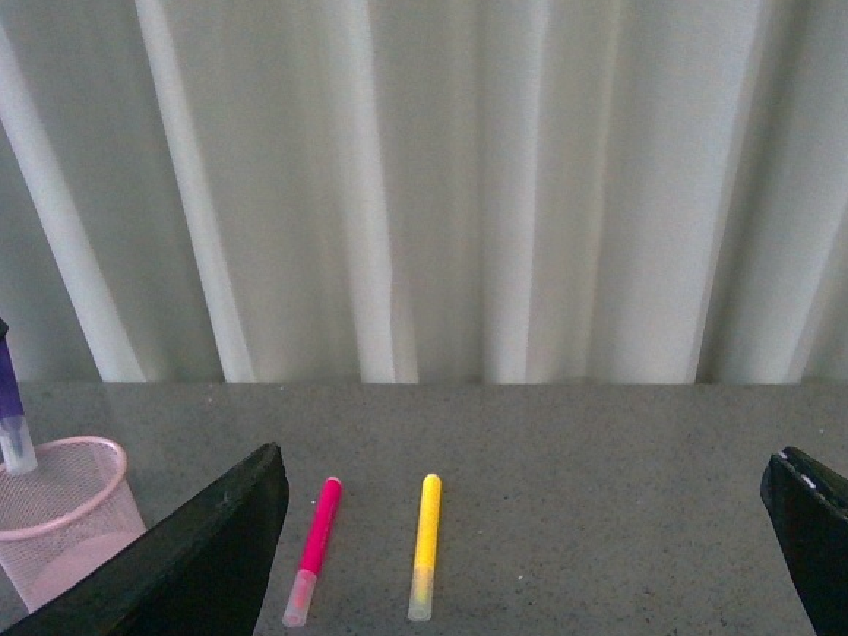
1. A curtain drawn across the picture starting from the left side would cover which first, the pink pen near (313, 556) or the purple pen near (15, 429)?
The purple pen.
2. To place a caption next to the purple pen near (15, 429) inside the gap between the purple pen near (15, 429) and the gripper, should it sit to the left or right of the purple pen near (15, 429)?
Right.
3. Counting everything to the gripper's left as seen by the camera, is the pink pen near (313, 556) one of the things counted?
Yes.
